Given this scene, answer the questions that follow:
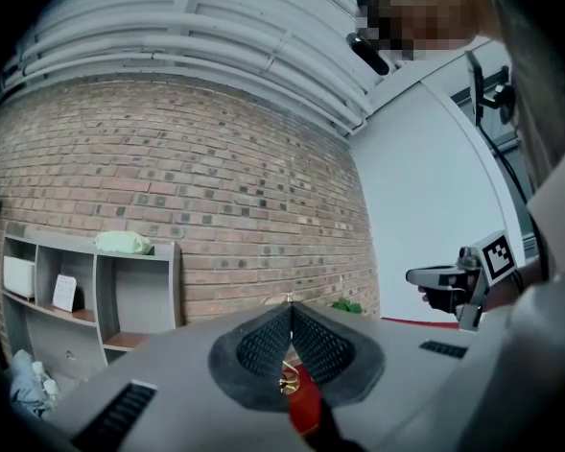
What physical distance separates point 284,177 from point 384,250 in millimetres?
1052

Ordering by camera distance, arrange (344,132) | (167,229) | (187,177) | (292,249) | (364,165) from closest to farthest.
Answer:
(167,229), (187,177), (292,249), (364,165), (344,132)

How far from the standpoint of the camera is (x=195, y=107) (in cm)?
67.0

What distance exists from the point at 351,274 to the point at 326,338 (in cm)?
102.1

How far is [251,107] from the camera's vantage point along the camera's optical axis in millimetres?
899

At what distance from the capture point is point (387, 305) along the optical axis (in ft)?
3.22

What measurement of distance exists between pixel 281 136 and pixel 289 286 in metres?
0.97

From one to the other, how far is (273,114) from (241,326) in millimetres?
1314

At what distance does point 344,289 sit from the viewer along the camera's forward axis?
860 mm

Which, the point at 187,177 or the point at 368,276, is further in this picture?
the point at 368,276

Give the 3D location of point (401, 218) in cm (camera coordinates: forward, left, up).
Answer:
(100.4, -99.4, 7.1)

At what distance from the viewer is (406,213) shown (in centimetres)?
97.2

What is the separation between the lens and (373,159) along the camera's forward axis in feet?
4.14

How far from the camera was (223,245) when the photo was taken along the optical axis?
582 millimetres

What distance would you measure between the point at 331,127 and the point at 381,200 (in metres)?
1.00

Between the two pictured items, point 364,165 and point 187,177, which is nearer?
point 187,177

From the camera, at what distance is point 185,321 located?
1.396 ft

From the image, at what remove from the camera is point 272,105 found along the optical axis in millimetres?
1028

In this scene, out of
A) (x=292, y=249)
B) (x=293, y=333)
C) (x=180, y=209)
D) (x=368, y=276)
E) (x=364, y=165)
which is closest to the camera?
(x=293, y=333)

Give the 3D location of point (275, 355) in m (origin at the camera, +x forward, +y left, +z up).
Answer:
(0.079, 0.005, -0.089)

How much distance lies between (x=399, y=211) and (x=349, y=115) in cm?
98.1

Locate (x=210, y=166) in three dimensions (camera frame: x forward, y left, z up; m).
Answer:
(0.639, 0.349, 0.289)

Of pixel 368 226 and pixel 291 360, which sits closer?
pixel 291 360
